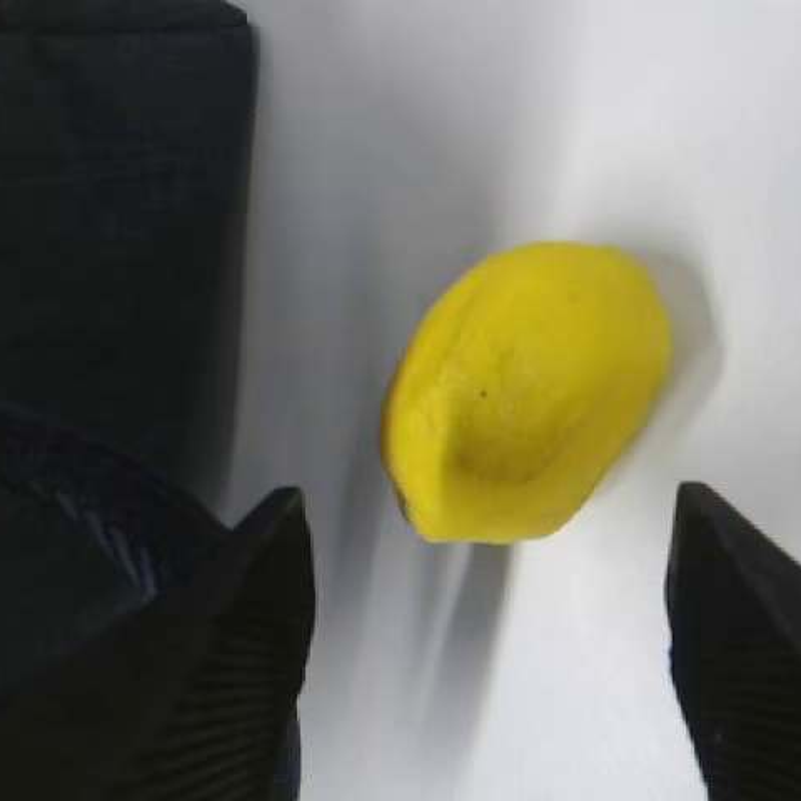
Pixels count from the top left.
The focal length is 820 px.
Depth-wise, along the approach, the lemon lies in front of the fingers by 1 in.
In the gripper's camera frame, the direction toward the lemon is up.
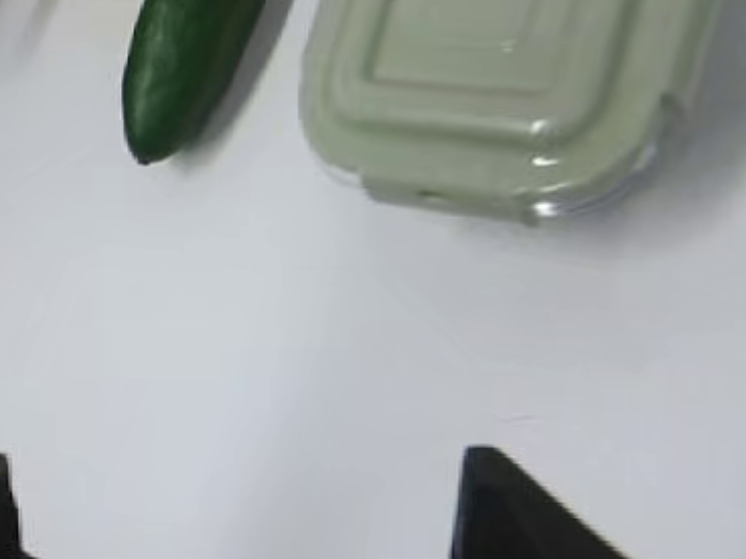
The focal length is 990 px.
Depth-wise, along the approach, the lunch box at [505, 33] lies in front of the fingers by 6 in.
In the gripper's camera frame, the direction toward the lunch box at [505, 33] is up.
